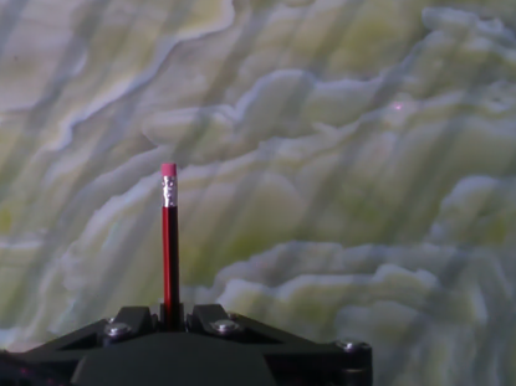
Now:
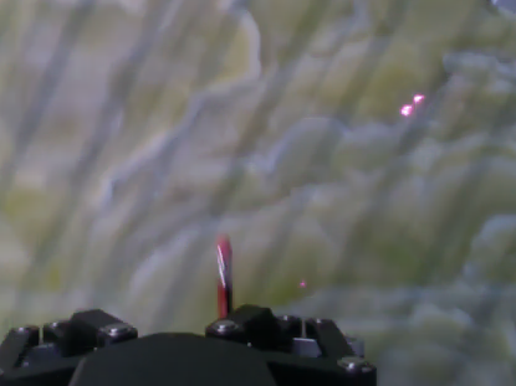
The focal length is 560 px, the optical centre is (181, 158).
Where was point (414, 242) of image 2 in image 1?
[382, 202]
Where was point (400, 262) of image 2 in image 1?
[367, 222]
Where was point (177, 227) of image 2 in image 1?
[138, 176]
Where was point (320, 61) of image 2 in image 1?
[295, 8]
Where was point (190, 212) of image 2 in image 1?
[153, 161]
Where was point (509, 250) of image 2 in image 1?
[478, 214]
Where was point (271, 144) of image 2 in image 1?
[240, 93]
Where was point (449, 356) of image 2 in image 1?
[411, 321]
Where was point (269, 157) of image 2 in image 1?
[237, 106]
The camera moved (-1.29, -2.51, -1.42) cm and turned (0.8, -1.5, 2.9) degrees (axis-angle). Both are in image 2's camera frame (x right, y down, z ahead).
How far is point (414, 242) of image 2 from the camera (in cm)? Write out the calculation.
In image 1: (382, 202)
Lens distortion: small
Without the rotation = (382, 202) rotated by (-0.8, 1.5, -2.9) degrees = (401, 200)
Parallax in y = 200 - 242 = -42 px
Pixels from centre = 200 - 158 = 42 px
Depth = (focal length * move down - pixels from centre * move ahead) / parallax = (560 * (-2.51) - 42 * (-1.42)) / (-42) = (-1405.6 - (-59.64)) / (-42) = -1345.96 / (-42) = 32.0 cm
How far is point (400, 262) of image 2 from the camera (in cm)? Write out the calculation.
In image 1: (367, 222)
Lens distortion: small
Without the rotation = (367, 222) rotated by (-0.8, 1.5, -2.9) degrees = (387, 221)
Parallax in y = 221 - 262 = -41 px
Pixels from centre = 221 - 158 = 63 px
Depth = (focal length * move down - pixels from centre * move ahead) / parallax = (560 * (-2.51) - 63 * (-1.42)) / (-41) = (-1405.6 - (-89.46)) / (-41) = -1316.14 / (-41) = 32.1 cm
